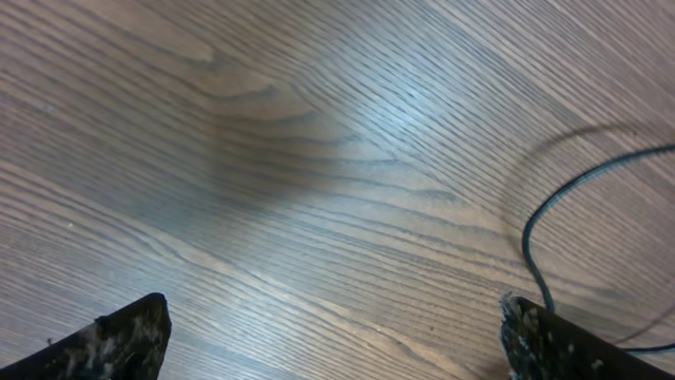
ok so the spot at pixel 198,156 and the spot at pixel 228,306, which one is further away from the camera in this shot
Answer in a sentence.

The spot at pixel 228,306 is the farther one.

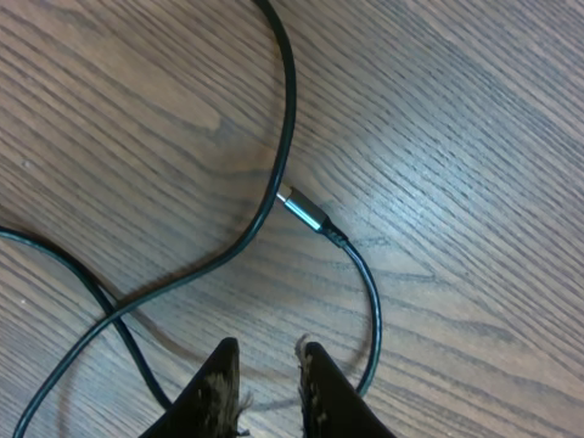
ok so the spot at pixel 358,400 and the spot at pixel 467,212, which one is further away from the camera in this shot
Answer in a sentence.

The spot at pixel 467,212 is the farther one.

